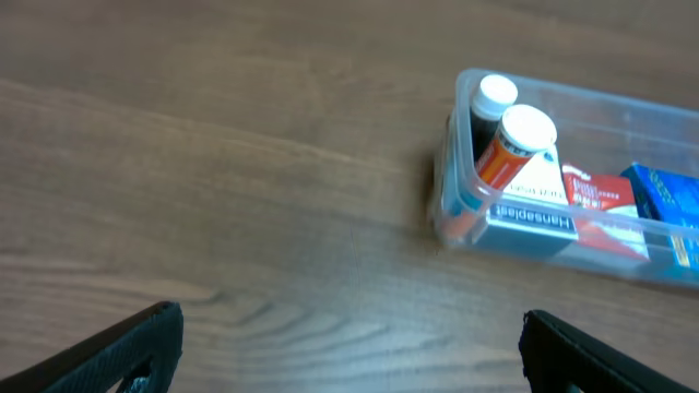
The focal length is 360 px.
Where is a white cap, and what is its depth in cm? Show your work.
Position in the image: (496, 94)
Opposite edges: (484, 118), (504, 78)
Apparent size = sqrt((504 - 484)^2 + (118 - 78)^2) = 45 px
Actual size: about 3.4 cm
Depth = focal length * actual size / apparent size = 360 * 3.4 / 45 = 27.2 cm
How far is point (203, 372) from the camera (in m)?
0.243
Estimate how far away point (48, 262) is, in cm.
26.8
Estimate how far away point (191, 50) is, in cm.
41.4
